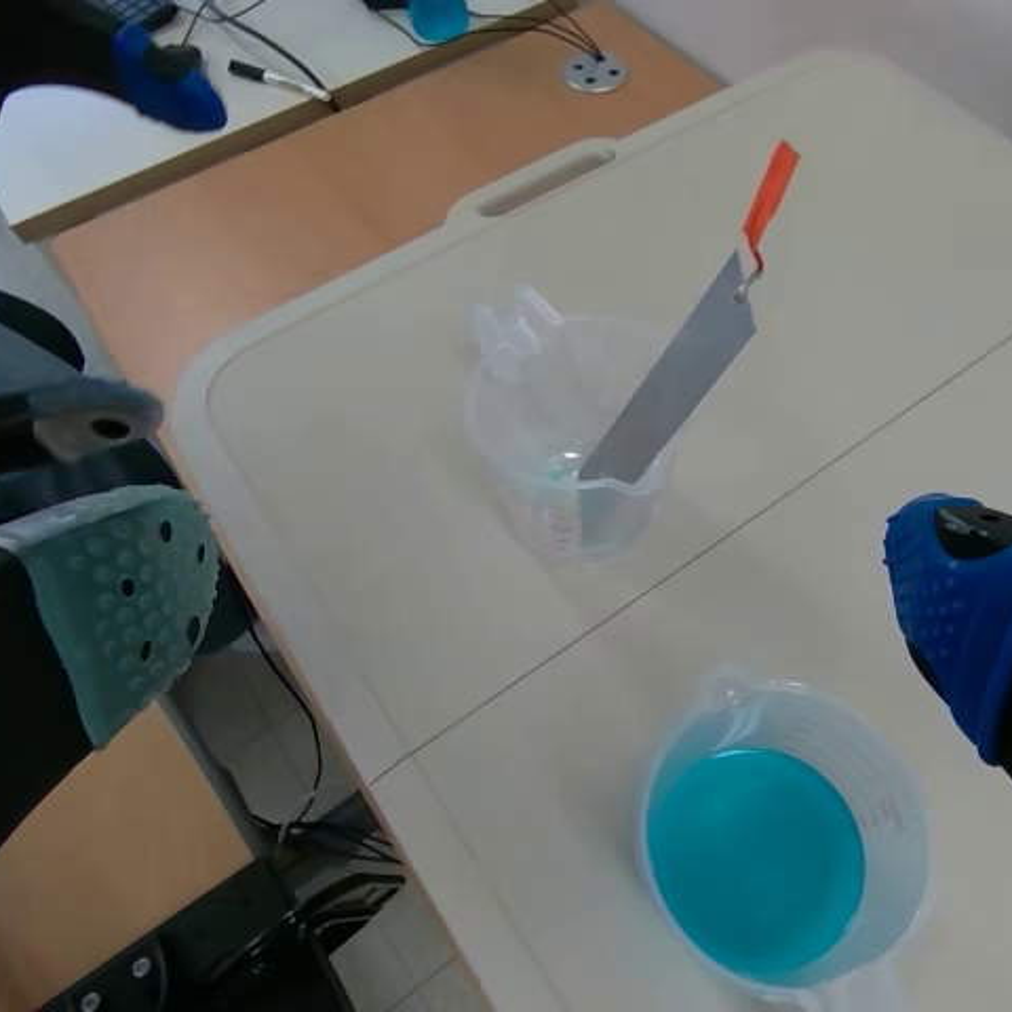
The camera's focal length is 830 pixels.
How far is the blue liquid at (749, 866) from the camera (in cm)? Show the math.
Actual span ≈ 7.8 cm
Opposite edges: (685, 931), (829, 787)
Span in the image = √((829 - 685)² + (931 - 787)²) = 204 px
Depth = focal length × actual span / span in the image = 830 × 7.8 / 204 = 31.7 cm
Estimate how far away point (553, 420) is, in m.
0.411
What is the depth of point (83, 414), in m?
0.197
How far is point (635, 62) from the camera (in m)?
0.968
